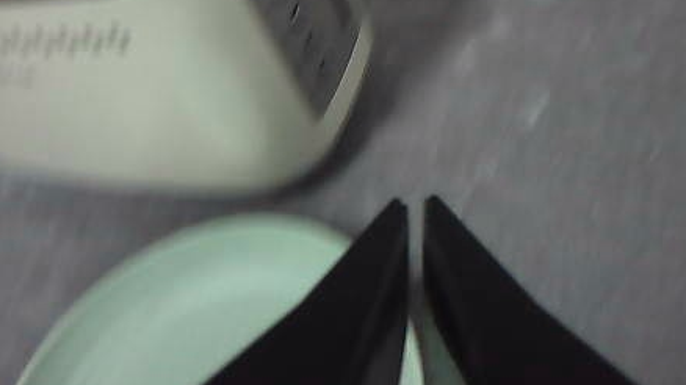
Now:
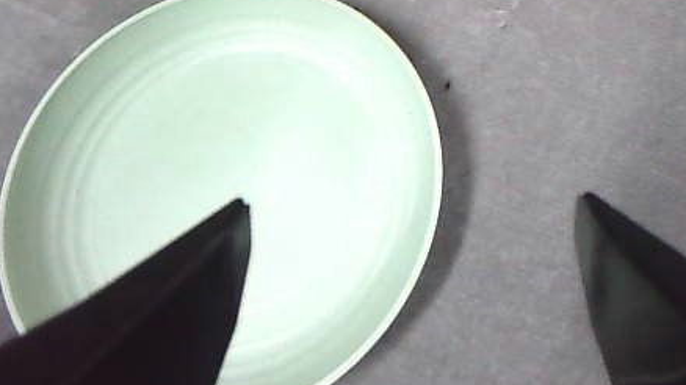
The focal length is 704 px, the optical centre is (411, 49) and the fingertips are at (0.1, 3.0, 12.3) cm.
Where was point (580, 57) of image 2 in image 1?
[539, 229]
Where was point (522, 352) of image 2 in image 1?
out of view
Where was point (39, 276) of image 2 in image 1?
out of view
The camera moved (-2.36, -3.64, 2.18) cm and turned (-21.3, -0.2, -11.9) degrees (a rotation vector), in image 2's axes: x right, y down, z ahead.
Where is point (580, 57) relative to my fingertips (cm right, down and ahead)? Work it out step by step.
Same point in image 1: (539, 229)
Lens distortion: small
Corrected for the turn = (539, 229) rotated by (21.3, 0.2, 11.9) degrees = (526, -13)
Shift in y = -13 - 57 = -70 px
Pixels from centre = -13 - 49 = -62 px
Depth = (focal length × move down - pixels from centre × move ahead) / shift = (704 × (-3.64) - (-62) × 2.18) / (-70) = (-2562.56 - (-135.16)) / (-70) = -2427.4 / (-70) = 34.7 cm
Right of the camera = (x - centre x) × depth / focal length = (580 - 411) × 34.7 / 704 = 8.3 cm
Down from the camera = (y - centre y) × depth / focal length = (57 - 49) × 34.7 / 704 = 0.4 cm
From the fingertips = (right, down, depth) - fingertips = (8.3, 0.4, 34.7) - (0.1, 3.0, 12.3) = (8.2, -2.6, 22.4) cm
Between the fingers? no
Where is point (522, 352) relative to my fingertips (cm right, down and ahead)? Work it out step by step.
Same point in image 1: out of view, so can't triangulate
Depth ≈ 29.5 cm
Right of the camera = (x - centre x) × depth / focal length = (522 - 411) × 29.5 / 704 = 4.7 cm
Down from the camera = (y - centre y) × depth / focal length = (352 - 49) × 29.5 / 704 = 12.7 cm
From the fingertips = (right, down, depth) - fingertips = (4.7, 12.7, 29.5) - (0.1, 3.0, 12.3) = (4.6, 9.7, 17.2) cm
Between the fingers? no
